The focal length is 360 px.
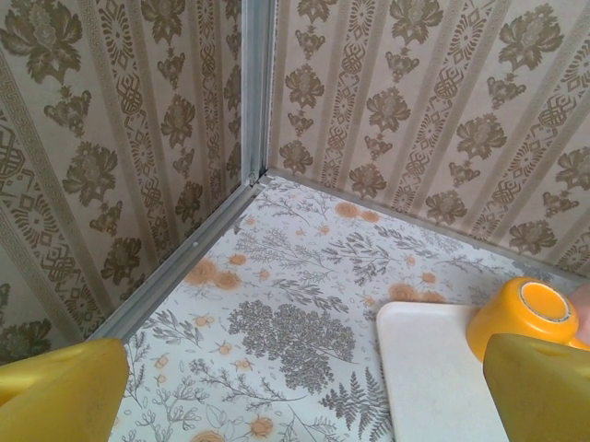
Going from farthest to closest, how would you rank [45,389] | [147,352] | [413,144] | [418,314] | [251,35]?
[413,144], [251,35], [418,314], [147,352], [45,389]

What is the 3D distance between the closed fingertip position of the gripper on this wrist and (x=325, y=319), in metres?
0.372

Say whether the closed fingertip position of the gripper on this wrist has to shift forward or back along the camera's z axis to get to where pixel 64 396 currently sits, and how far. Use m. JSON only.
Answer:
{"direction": "back", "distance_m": 0.023}

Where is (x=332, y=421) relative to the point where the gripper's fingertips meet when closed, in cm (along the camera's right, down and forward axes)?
(3.3, 17.0, 27.1)

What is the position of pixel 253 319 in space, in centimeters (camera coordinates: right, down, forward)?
(-5.6, 12.1, 44.2)

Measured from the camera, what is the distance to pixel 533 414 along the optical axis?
76mm

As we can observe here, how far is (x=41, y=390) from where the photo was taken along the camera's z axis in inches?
2.61

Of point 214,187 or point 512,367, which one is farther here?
point 214,187

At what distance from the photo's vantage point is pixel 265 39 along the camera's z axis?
0.550 meters

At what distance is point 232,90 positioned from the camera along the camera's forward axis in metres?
0.566

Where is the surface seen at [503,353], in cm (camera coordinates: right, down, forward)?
(4.9, 3.2, 8.5)

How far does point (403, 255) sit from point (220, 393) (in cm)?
32.6

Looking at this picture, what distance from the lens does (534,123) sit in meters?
0.485

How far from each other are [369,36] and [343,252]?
1.027 ft

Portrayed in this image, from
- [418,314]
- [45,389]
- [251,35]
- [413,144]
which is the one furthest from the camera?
[413,144]

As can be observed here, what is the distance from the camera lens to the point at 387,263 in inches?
20.99

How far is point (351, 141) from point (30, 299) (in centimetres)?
49.2

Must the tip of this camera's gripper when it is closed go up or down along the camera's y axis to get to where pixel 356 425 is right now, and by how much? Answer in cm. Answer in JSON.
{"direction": "down", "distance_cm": 17.5}

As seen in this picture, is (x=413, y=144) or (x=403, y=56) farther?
(x=413, y=144)

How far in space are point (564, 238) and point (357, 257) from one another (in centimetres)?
33.3

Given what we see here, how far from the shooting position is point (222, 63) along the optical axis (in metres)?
0.516

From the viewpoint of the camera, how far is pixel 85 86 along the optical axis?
33.0 centimetres

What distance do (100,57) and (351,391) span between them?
0.422 meters

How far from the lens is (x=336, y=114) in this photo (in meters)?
0.595

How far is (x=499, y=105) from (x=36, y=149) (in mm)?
543

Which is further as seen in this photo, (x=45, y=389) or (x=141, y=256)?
(x=141, y=256)

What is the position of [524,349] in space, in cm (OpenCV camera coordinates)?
(5.0, 2.9, 7.9)
